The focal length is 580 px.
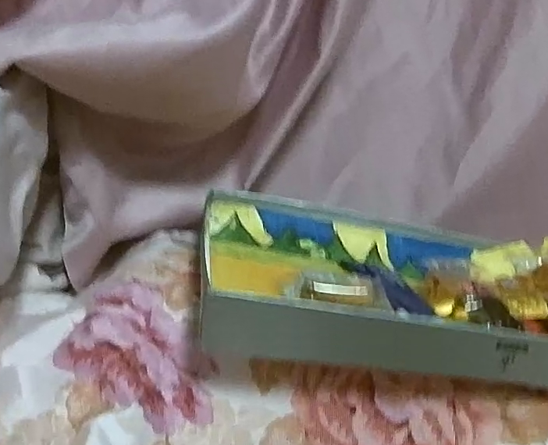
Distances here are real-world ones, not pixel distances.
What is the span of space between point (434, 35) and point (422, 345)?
0.45 metres

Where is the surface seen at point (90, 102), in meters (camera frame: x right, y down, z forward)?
(-0.124, -0.087, 0.386)

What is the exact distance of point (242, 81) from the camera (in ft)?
1.58

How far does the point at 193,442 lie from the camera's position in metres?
0.32

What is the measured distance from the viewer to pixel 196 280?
392 mm

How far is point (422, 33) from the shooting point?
63.6 cm

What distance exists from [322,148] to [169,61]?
10.90 inches

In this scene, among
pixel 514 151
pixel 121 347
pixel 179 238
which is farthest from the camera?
pixel 514 151

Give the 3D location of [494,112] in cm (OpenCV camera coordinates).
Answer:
(24.6, -13.0, 61.8)

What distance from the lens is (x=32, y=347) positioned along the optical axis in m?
0.36

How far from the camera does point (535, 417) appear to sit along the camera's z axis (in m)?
0.35

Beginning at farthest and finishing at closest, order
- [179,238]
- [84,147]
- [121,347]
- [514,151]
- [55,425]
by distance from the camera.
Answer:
[514,151] → [179,238] → [84,147] → [121,347] → [55,425]

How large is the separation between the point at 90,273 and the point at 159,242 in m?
0.06

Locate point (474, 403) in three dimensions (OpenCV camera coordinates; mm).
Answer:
(133, 113, 354)

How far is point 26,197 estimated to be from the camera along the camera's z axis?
1.209ft

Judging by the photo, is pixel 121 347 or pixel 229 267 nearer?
pixel 121 347

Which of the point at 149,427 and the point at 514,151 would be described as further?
the point at 514,151

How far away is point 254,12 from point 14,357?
32.7 cm

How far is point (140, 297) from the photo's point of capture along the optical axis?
0.36 metres

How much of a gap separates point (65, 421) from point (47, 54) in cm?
22.4

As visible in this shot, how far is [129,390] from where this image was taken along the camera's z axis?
31.9cm

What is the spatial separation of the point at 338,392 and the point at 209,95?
24.3cm

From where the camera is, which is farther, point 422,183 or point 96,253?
point 422,183
